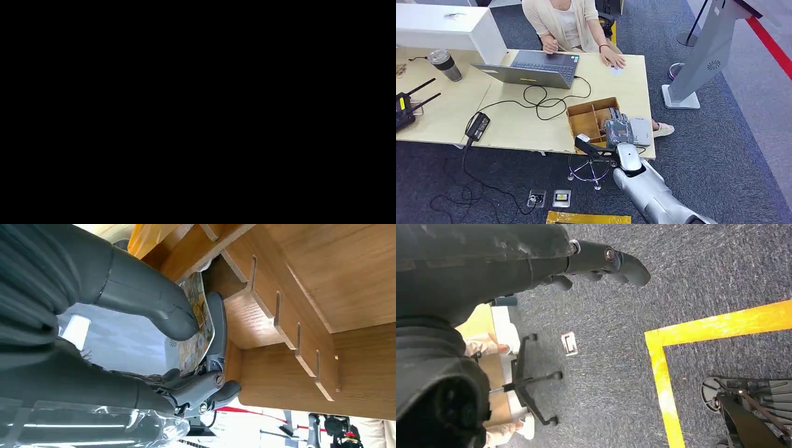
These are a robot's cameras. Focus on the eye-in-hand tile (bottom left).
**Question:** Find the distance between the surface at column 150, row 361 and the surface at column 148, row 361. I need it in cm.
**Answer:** 1.4 cm

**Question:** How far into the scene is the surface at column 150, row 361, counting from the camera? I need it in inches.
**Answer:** 116.6 in

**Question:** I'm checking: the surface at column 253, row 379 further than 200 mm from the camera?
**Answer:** yep

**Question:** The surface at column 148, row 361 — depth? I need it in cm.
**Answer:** 296.1 cm

